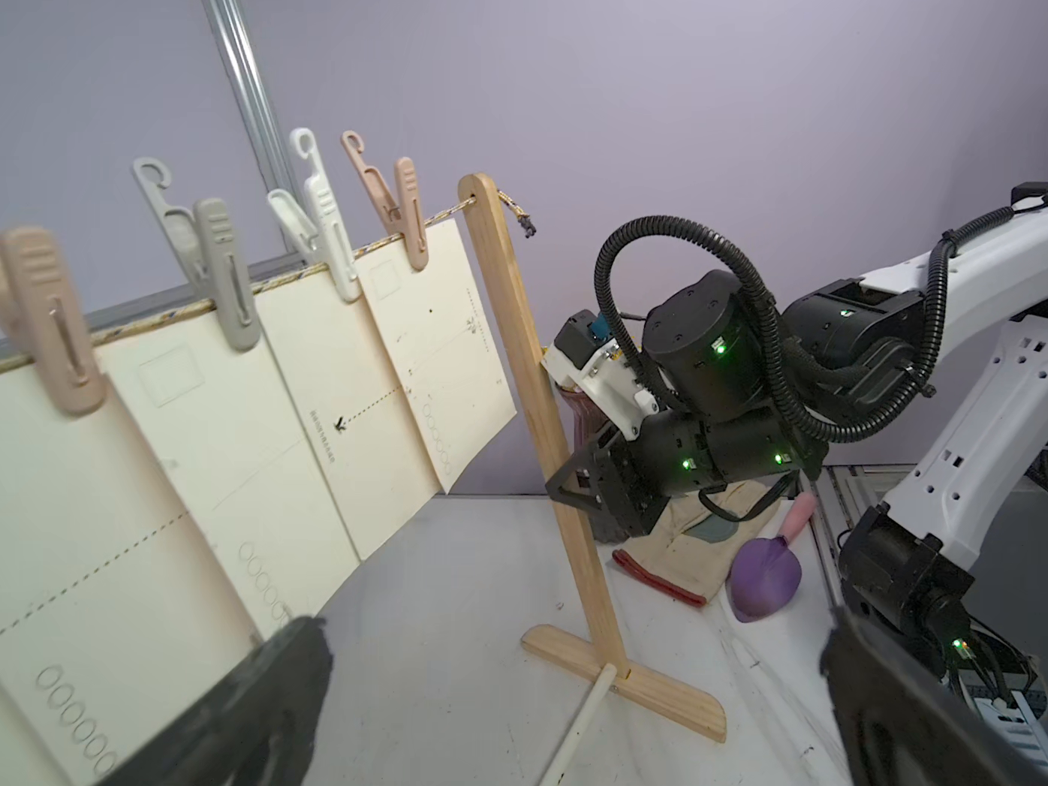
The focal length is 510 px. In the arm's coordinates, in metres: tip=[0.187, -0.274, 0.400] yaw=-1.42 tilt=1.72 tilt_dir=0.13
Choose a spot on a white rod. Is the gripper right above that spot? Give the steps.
White rod: at (552, 777)
Where the gripper would land: below the picture
Offset right in the picture ≈ -0.087 m
Offset up in the picture ≈ 0.233 m
Picture right, in the arm's axes = (cos(yaw), sin(yaw)) = (cos(-1.42), sin(-1.42)) = (0.150, -0.989)
Picture up, in the arm's axes = (-sin(yaw), cos(yaw)) = (0.989, 0.150)
Move = offset right × picture right + offset up × picture up = -0.087 × (0.150, -0.989) + 0.233 × (0.989, 0.150) = (0.217, 0.121) m
Goal = tip + move = (0.187, -0.274) + (0.217, 0.121) = (0.404, -0.153) m
Distance to move = √(0.217² + 0.121²) = 0.248 m
Lined up (within 0.02 m)? 0.248 ≥ 0.02, so no
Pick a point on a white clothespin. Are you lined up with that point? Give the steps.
White clothespin: at (197, 233)
Where the gripper would land: below the picture
Offset right in the picture ≈ -0.144 m
Offset up in the picture ≈ 0.133 m
Picture right, in the arm's axes = (cos(yaw), sin(yaw)) = (cos(-1.42), sin(-1.42)) = (0.150, -0.989)
Picture up, in the arm's axes = (-sin(yaw), cos(yaw)) = (0.989, 0.150)
Move = offset right × picture right + offset up × picture up = -0.144 × (0.150, -0.989) + 0.133 × (0.989, 0.150) = (0.110, 0.162) m
Goal = tip + move = (0.187, -0.274) + (0.110, 0.162) = (0.297, -0.112) m
Distance to move = √(0.110² + 0.162²) = 0.196 m
Lined up (within 0.02 m)? 0.196 ≥ 0.02, so no
